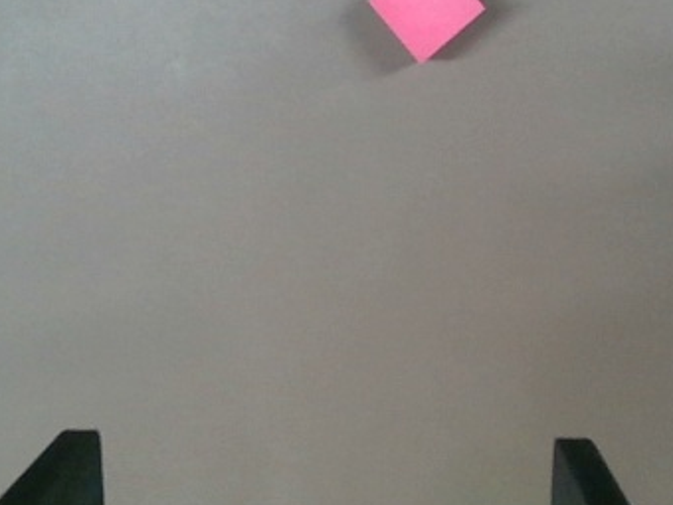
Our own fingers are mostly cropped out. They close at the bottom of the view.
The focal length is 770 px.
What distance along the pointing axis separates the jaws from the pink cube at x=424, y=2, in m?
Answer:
0.395 m
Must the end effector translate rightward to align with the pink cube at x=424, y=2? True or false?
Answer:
true
